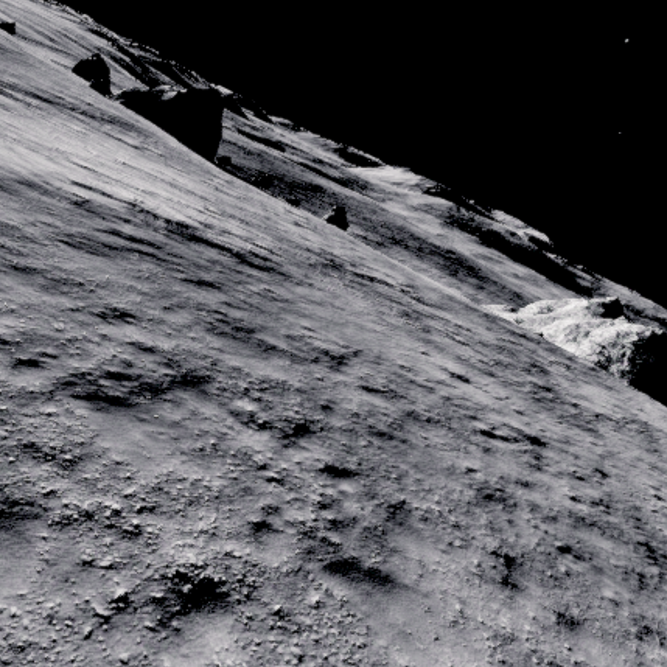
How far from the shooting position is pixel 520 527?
10560 mm

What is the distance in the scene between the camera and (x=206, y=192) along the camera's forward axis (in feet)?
80.8

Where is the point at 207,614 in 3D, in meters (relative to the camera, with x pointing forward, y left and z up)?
(5.36, 1.32, -2.85)

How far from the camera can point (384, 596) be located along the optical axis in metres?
6.98

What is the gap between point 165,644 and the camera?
4872mm

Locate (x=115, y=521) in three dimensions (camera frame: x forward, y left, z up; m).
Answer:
(5.65, 2.47, -2.09)

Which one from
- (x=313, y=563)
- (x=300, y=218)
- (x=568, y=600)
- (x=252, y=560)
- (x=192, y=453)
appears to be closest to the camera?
(x=252, y=560)

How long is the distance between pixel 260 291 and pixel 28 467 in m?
10.1

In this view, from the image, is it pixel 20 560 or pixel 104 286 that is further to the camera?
pixel 104 286

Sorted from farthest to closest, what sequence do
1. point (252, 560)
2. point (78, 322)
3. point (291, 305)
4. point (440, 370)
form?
point (440, 370) → point (291, 305) → point (78, 322) → point (252, 560)

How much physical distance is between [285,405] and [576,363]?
27.0 meters

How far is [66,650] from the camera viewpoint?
435 cm

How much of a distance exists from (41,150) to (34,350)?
524 inches

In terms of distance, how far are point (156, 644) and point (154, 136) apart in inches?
1386

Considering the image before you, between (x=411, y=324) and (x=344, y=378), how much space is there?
8940 millimetres

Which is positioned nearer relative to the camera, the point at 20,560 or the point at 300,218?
the point at 20,560

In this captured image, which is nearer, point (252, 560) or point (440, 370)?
point (252, 560)

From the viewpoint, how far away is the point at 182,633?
5049mm

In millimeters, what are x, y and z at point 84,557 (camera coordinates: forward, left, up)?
(5110, 2547, -2249)

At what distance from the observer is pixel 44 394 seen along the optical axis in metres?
6.67

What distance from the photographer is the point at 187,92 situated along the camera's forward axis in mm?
47213

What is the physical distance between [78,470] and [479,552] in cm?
657

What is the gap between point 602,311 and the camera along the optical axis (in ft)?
154
